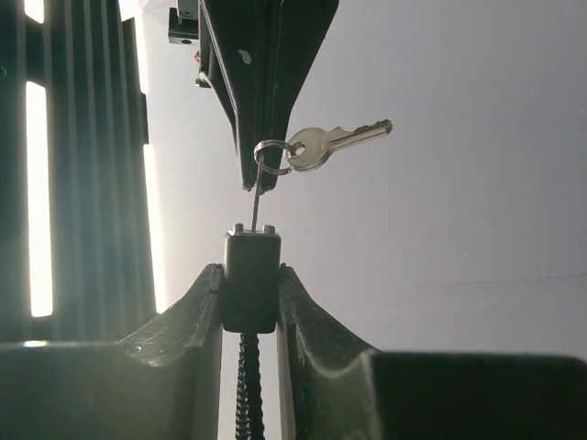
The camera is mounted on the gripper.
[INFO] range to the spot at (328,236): 30.8 in
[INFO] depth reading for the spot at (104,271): 92.2 in
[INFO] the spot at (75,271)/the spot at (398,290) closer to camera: The spot at (398,290)
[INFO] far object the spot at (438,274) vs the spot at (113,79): The spot at (113,79)
